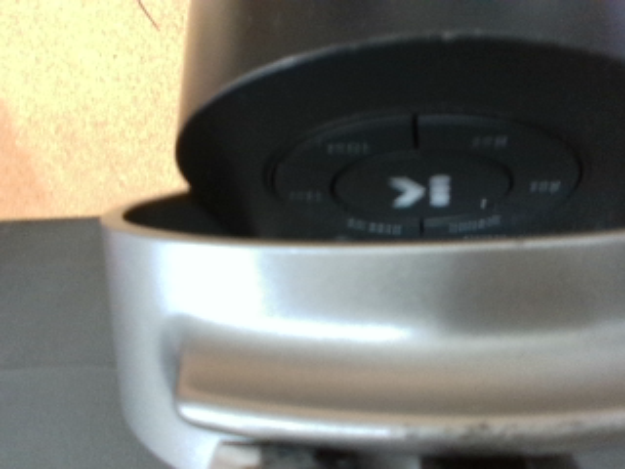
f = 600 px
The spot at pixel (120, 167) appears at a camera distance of five hundred ninety-two millimetres.
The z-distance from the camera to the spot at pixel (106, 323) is five hundred twenty-five millimetres.
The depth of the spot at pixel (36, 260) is six hundred ten millimetres.
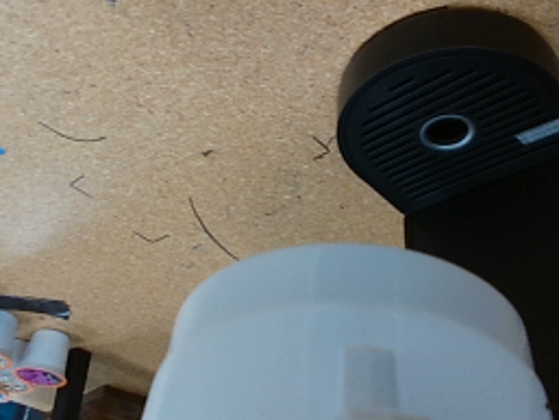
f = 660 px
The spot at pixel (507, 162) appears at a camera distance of three hundred sixty-seven millimetres.
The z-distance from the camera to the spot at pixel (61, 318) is six hundred fifty millimetres.
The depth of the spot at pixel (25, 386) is six hundred ninety-three millimetres.
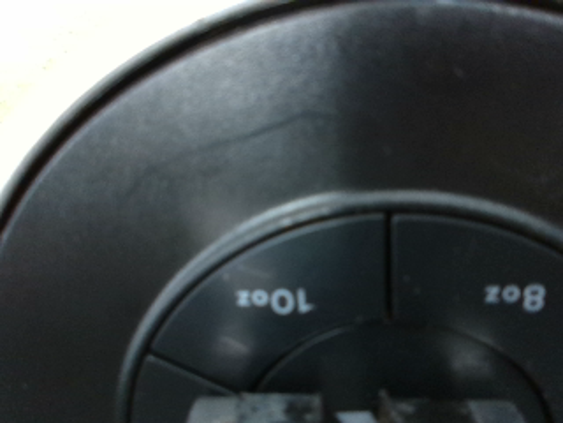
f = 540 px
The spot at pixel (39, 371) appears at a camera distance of sixty-eight millimetres.
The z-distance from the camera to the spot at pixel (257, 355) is sixty-four millimetres.
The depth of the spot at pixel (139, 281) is sixty-three millimetres.
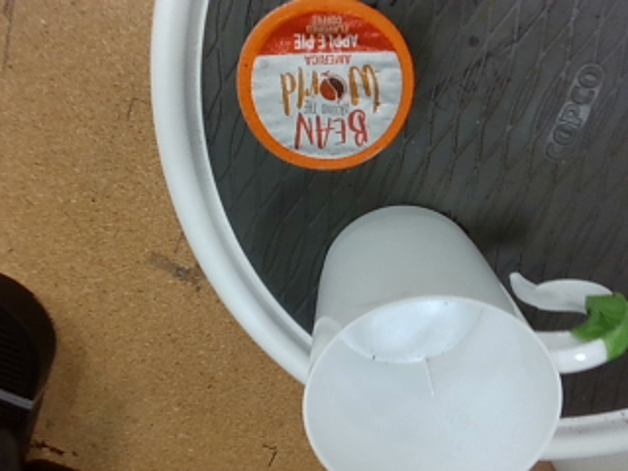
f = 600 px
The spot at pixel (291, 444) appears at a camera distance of five hundred eighteen millimetres.
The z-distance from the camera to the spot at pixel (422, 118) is two hundred twenty-one millimetres.
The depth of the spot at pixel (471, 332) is two hundred thirty-eight millimetres.
